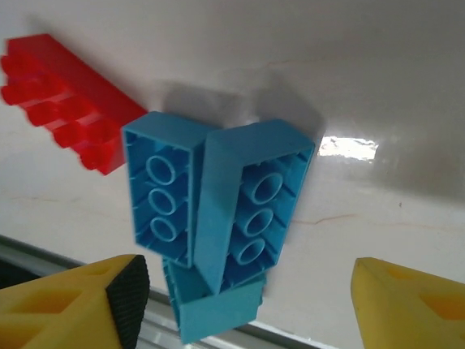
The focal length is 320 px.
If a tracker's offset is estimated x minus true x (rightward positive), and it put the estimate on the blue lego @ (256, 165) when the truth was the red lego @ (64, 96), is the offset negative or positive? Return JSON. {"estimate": "positive"}
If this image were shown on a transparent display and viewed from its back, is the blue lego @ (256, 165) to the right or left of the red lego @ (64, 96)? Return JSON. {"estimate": "left"}
